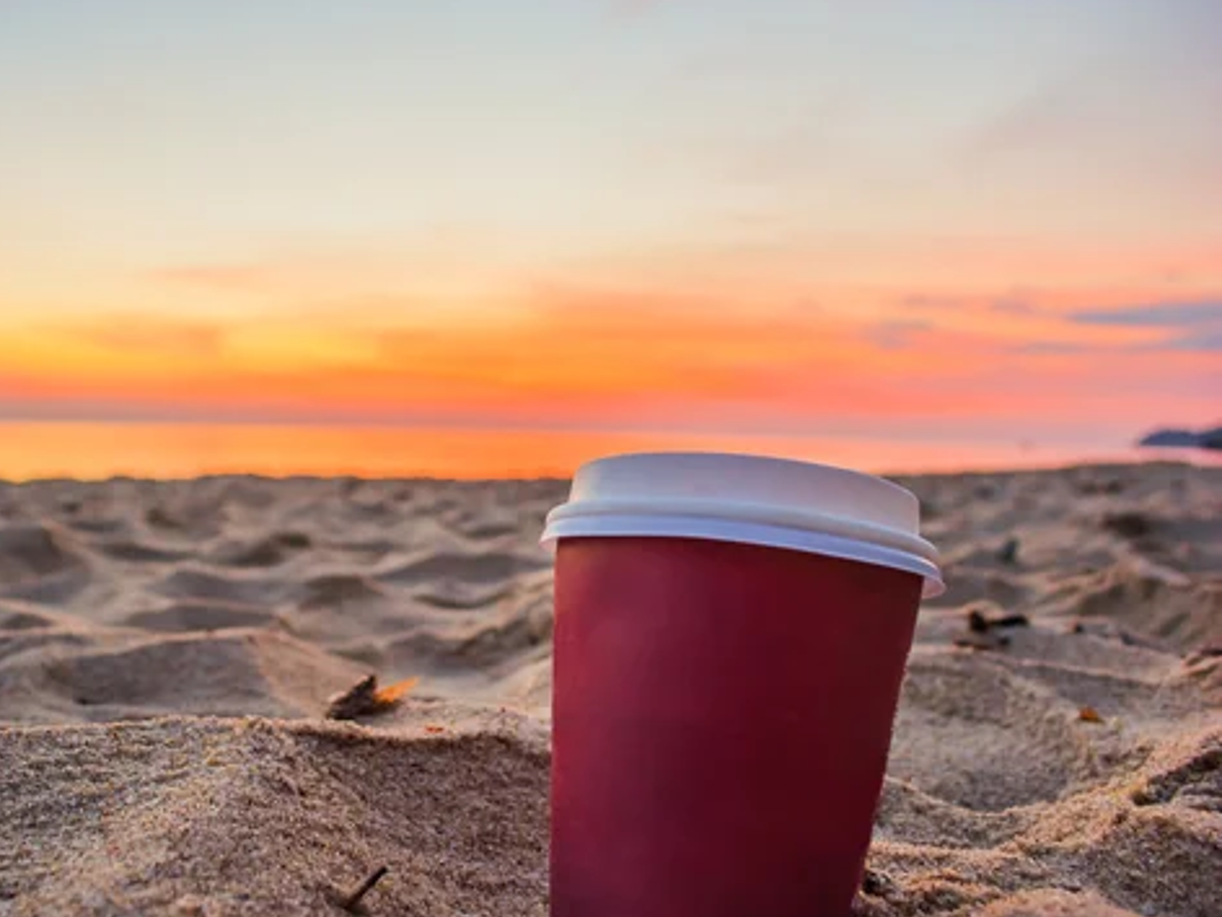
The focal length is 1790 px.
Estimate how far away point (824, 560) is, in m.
0.405
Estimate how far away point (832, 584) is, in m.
0.406
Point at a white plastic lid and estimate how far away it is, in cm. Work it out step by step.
Location: (749, 506)
Edge pixels: (573, 485), (935, 553)
Apparent size = √((935 - 573)² + (553 - 485)²) = 368 px
Actual size ≈ 8.4 cm
Depth = focal length × actual size / apparent size = 1790 × 8.4 / 368 = 40.9 cm
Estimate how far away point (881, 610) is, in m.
0.414
